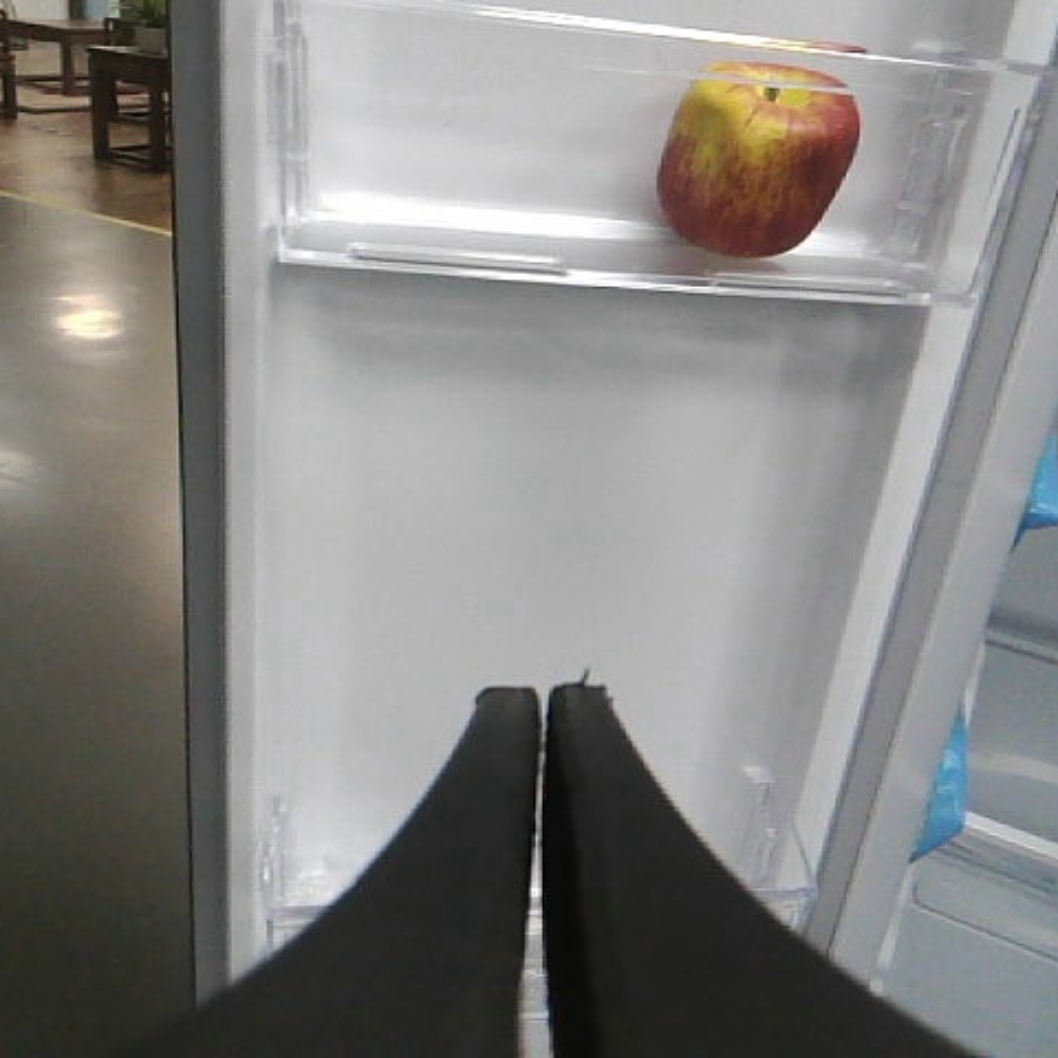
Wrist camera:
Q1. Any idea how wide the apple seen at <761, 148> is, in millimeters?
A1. Probably around 68 millimeters.

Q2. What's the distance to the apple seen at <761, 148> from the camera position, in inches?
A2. 16 inches.

